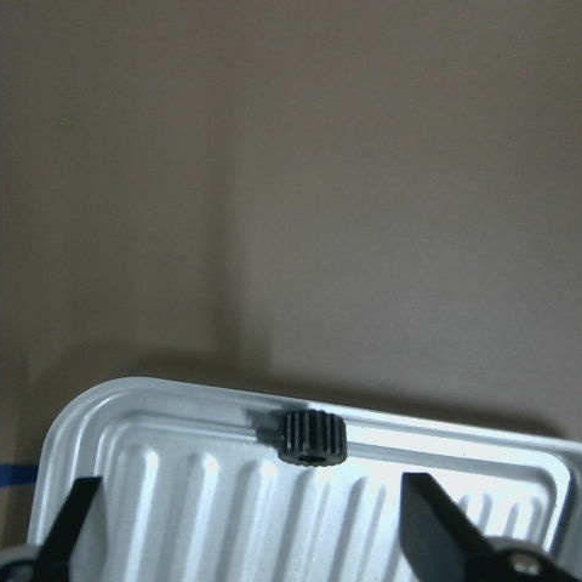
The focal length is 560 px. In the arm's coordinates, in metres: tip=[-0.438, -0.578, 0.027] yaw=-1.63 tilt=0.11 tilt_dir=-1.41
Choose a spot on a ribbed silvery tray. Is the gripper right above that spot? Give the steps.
Ribbed silvery tray: pixel (204, 503)
Where the gripper would land: (235, 457)
Error right in the picture ≈ -0.011 m
Error up in the picture ≈ -0.017 m
Picture right, in the arm's axes = (cos(yaw), sin(yaw)) = (cos(-1.63), sin(-1.63)) = (-0.059, -0.998)
Picture up, in the arm's axes = (-sin(yaw), cos(yaw)) = (0.998, -0.059)
Move = error right × picture right + error up × picture up = -0.011 × (-0.059, -0.998) + (-0.017) × (0.998, -0.059) = (-0.016, 0.012) m
Goal = tip + move = (-0.438, -0.578) + (-0.016, 0.012) = (-0.454, -0.566) m
Length of the move = √((-0.016)² + 0.012²) = 0.02000 m
Lined up (within 0.02 m)? 0.02000 ≥ 0.02, so no
